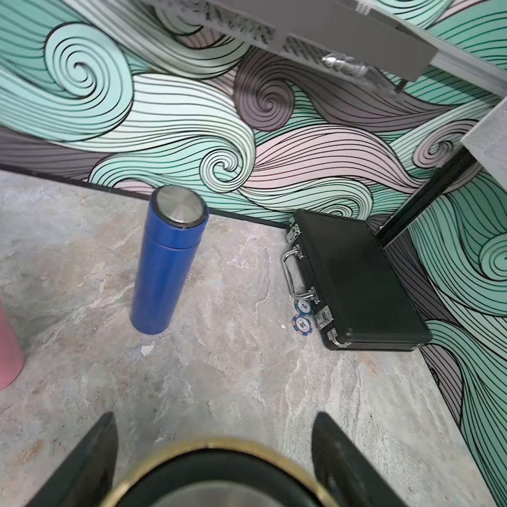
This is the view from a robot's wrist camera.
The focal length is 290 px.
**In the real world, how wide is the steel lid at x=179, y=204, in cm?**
Approx. 5.7 cm.

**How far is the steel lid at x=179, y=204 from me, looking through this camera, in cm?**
Approx. 29.6 cm.

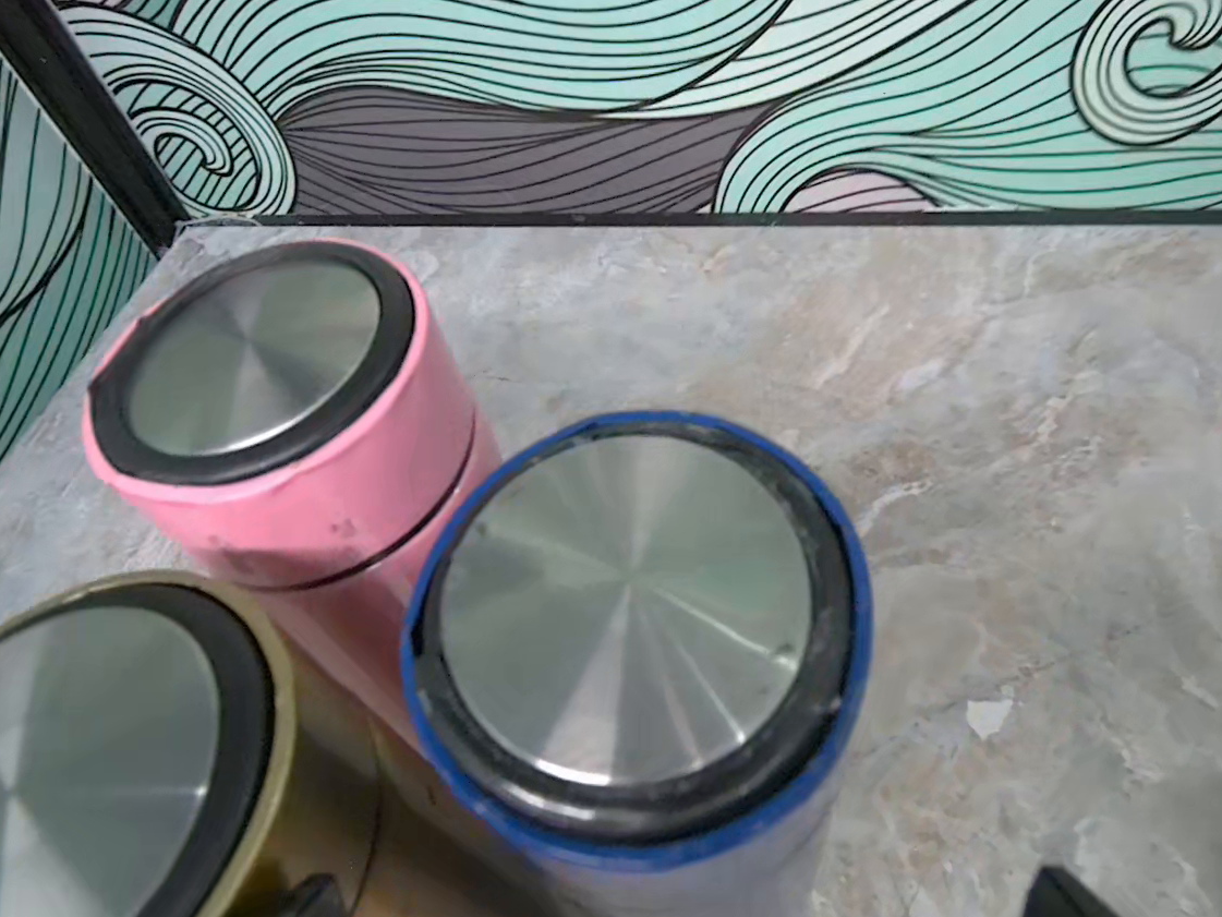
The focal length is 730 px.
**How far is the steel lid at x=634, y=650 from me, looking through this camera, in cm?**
Approx. 9.2 cm.

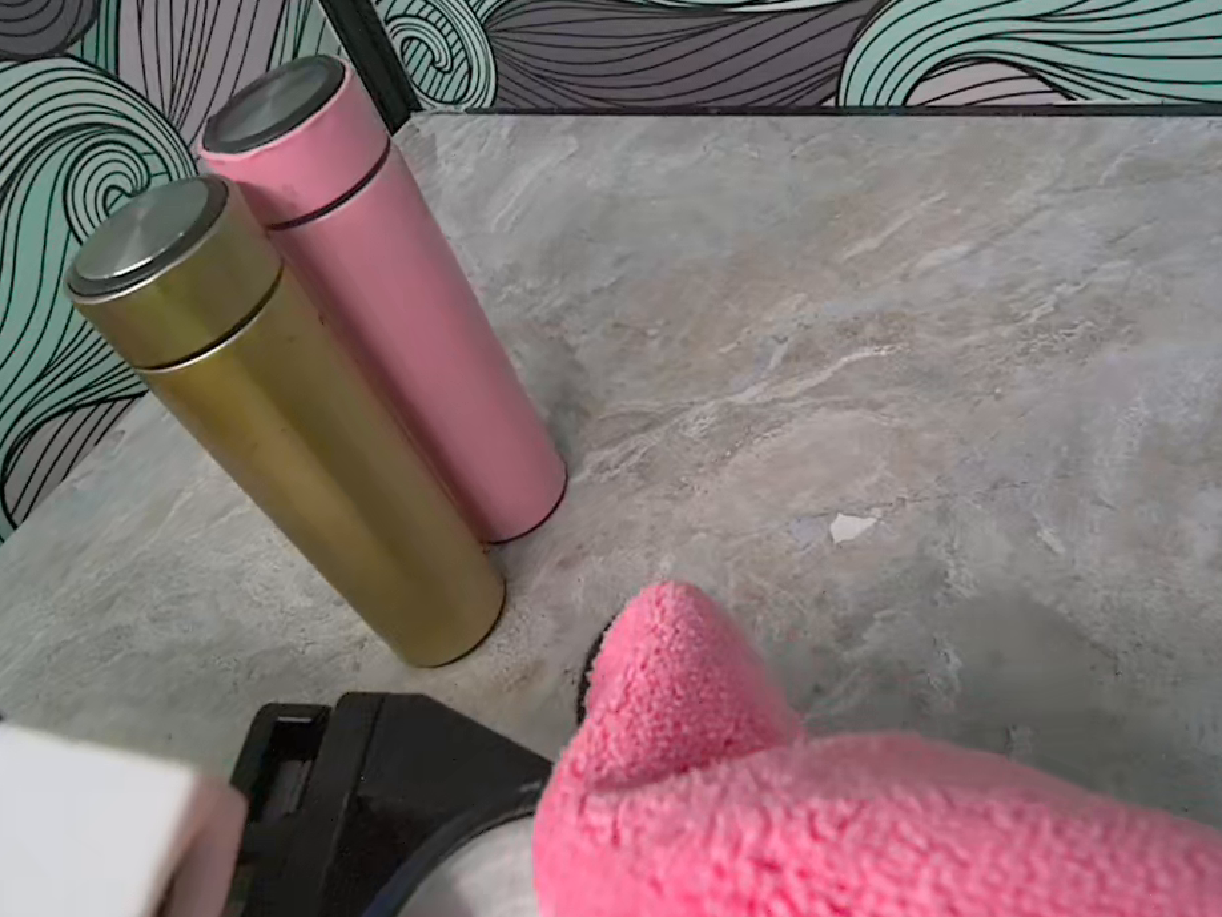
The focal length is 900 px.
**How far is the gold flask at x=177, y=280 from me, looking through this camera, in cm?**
Approx. 28.7 cm.

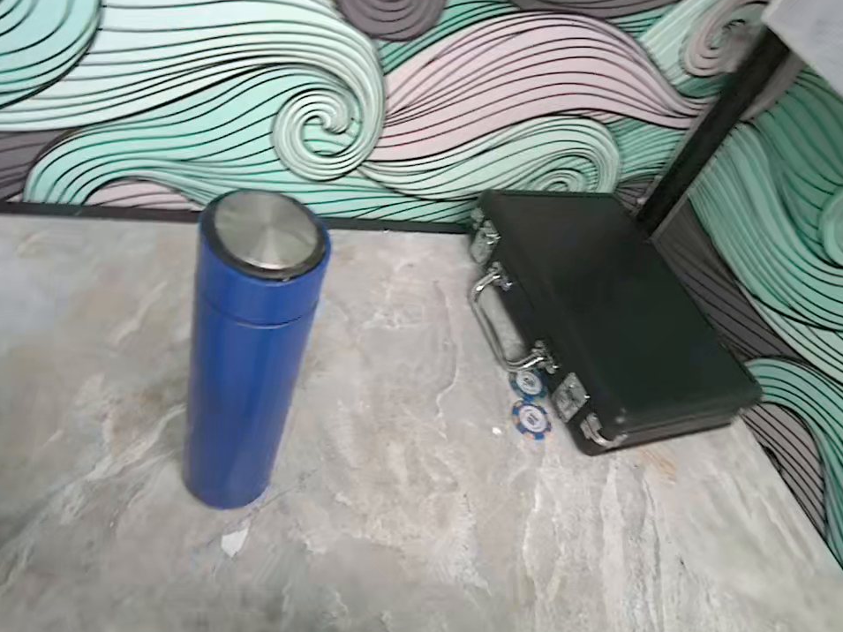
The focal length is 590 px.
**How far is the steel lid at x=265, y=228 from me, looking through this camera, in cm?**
Approx. 28.9 cm.

